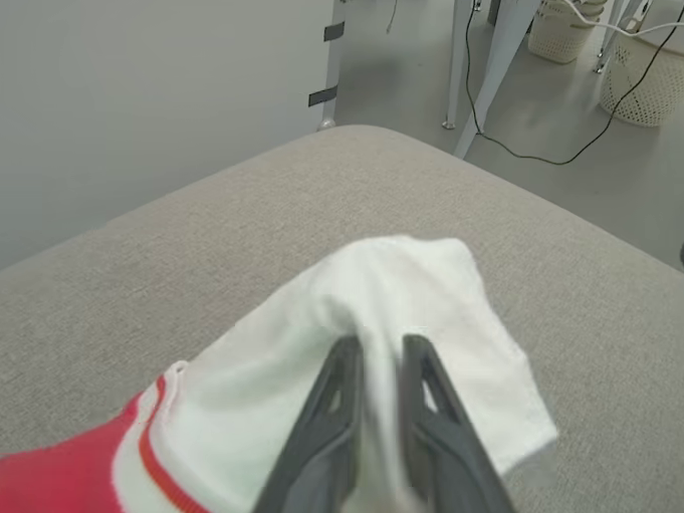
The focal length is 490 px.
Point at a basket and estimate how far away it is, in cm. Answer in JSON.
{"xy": [647, 106], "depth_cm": 174.5}
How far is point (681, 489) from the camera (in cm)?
32.1
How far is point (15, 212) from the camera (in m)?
0.50
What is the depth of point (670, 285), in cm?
48.0
